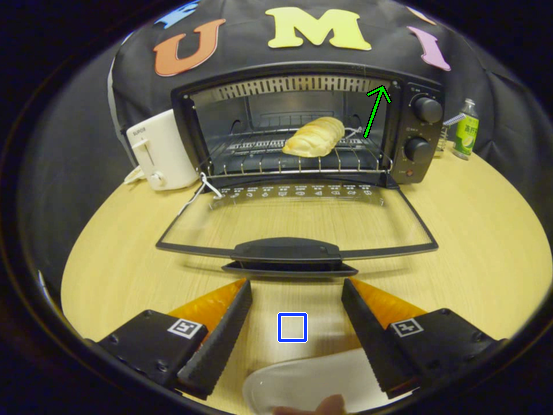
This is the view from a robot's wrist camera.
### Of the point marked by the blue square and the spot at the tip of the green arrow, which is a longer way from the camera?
the spot at the tip of the green arrow

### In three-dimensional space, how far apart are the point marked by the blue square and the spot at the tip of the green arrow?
11.4 inches

